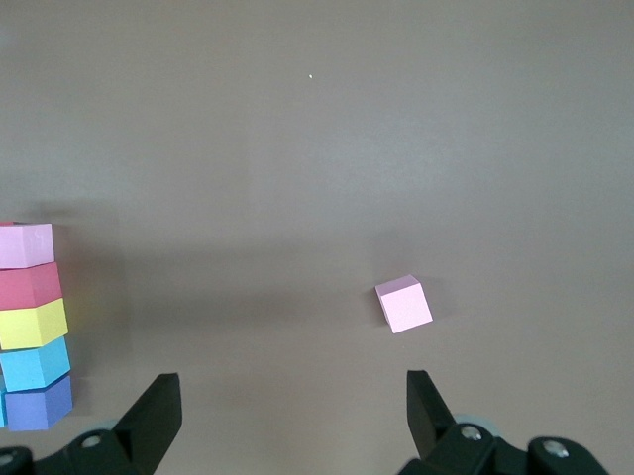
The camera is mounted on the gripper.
point 61,267 → point 575,233 length (meters): 0.824
dist point 547,456 to point 349,349 (meters): 0.547
point 452,316 behind point 547,456 (depth) (meters): 0.524
